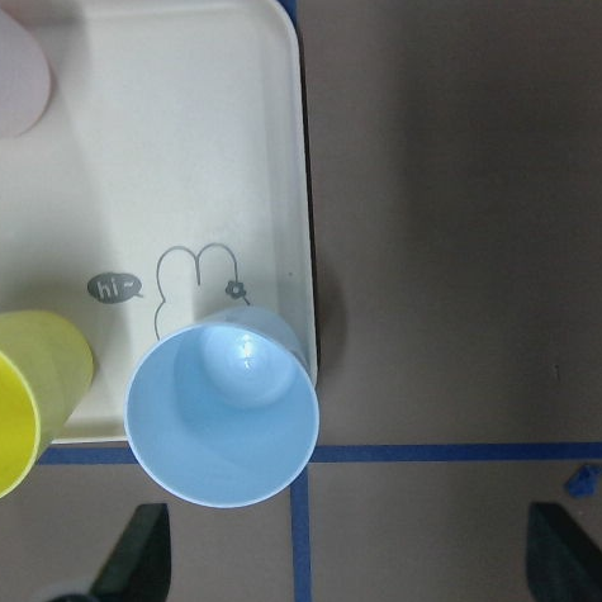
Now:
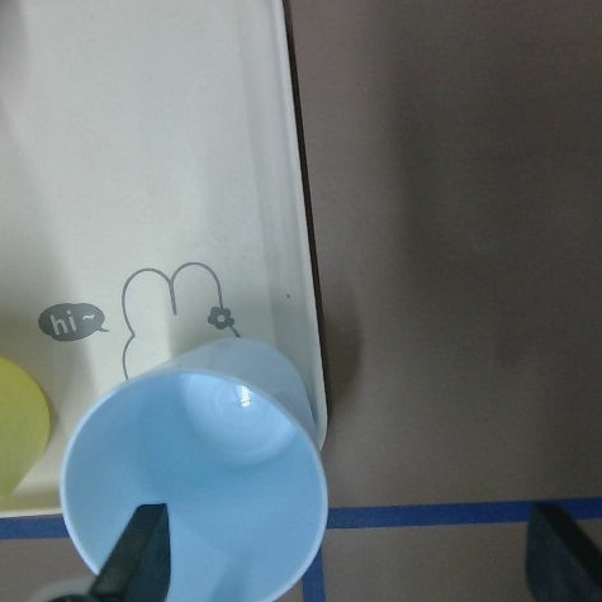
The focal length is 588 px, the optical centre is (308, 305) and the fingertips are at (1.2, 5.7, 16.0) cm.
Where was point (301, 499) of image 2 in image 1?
[295, 430]
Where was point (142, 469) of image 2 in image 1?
[175, 405]
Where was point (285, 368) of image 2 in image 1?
[287, 330]
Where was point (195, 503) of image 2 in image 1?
[213, 432]
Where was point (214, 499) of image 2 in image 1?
[227, 431]
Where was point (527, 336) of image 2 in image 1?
[484, 313]
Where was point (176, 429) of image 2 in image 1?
[198, 377]
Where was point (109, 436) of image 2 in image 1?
[153, 376]
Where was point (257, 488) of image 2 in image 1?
[260, 425]
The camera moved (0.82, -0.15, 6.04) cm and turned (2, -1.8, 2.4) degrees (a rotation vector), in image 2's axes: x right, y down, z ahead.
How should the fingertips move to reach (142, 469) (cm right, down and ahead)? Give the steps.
Match in image 1: (175, 405)
Lens distortion: small
Corrected for the turn = (175, 405) rotated by (-2, 1.8, -2.4) degrees = (198, 431)
Disparity in x = 198 - 142 = 56 px
Pixels from centre = 198 - 308 = -110 px
Depth = (focal length * move right - pixels from centre * move ahead) / disparity = (588 * 0.82 - (-110) * 6.04) / 56 = (482.16 - (-664.4)) / 56 = 1146.56 / 56 = 20.5 cm
Right of the camera = (x - centre x) * depth / focal length = (142 - 308) * 20.5 / 588 = -5.8 cm
Down from the camera = (y - centre y) * depth / focal length = (469 - 305) * 20.5 / 588 = 5.7 cm
From the fingertips = (right, down, depth) - fingertips = (-5.8, 5.7, 20.5) - (1.2, 5.7, 16.0) = (-7.0, 0.0, 4.5) cm
Between the fingers? no
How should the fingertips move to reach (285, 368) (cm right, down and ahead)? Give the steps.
Match in image 1: (287, 330)
Lens distortion: small
Corrected for the turn = (287, 330) rotated by (-2, 1.8, -2.4) degrees = (307, 351)
Disparity in x = 307 - 285 = 22 px
Pixels from centre = 307 - 308 = -1 px
Depth = (focal length * move right - pixels from centre * move ahead) / disparity = (588 * 0.82 - (-1) * 6.04) / 22 = (482.16 - (-6.04)) / 22 = 488.2 / 22 = 22.2 cm
Right of the camera = (x - centre x) * depth / focal length = (285 - 308) * 22.2 / 588 = -0.9 cm
Down from the camera = (y - centre y) * depth / focal length = (368 - 305) * 22.2 / 588 = 2.4 cm
From the fingertips = (right, down, depth) - fingertips = (-0.9, 2.4, 22.2) - (1.2, 5.7, 16.0) = (-2.1, -3.3, 6.2) cm
Between the fingers? no
